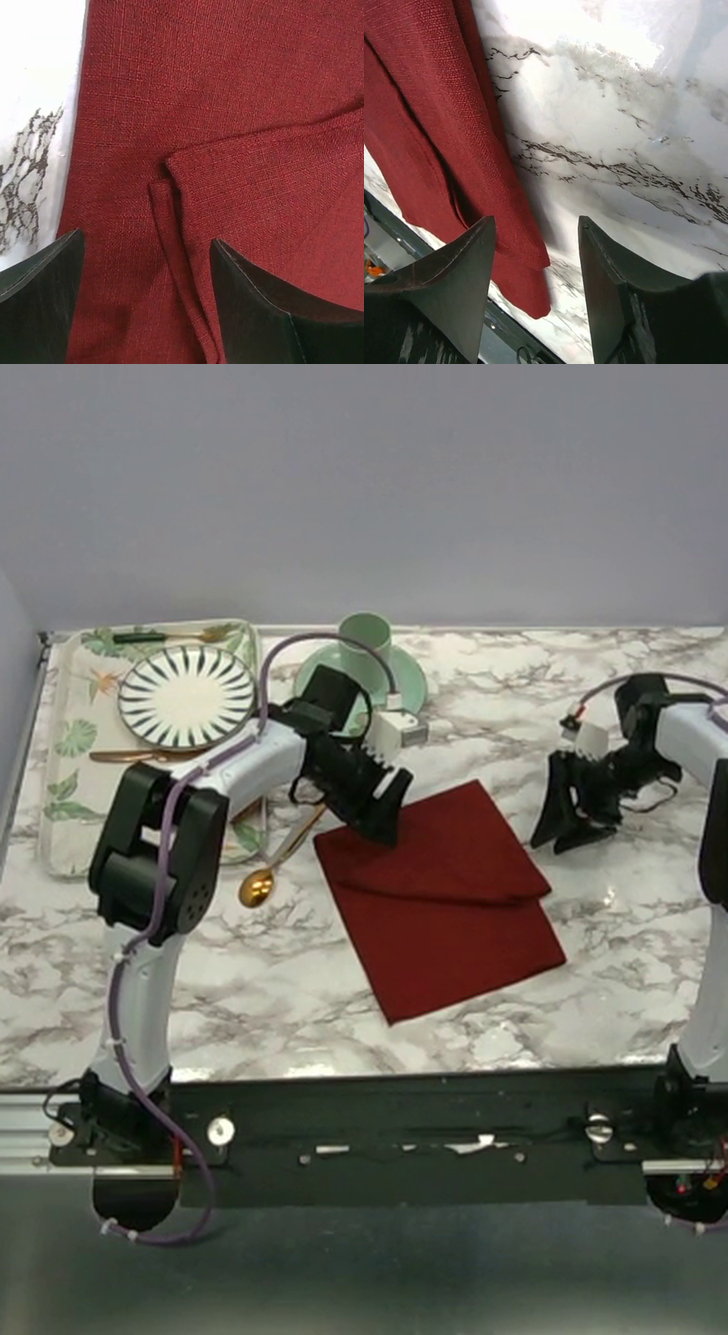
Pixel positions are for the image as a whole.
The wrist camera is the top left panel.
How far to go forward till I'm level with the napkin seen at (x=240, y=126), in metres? I'd say 0.060 m.
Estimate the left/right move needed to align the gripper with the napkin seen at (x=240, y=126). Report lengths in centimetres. About 4.9 cm to the right.
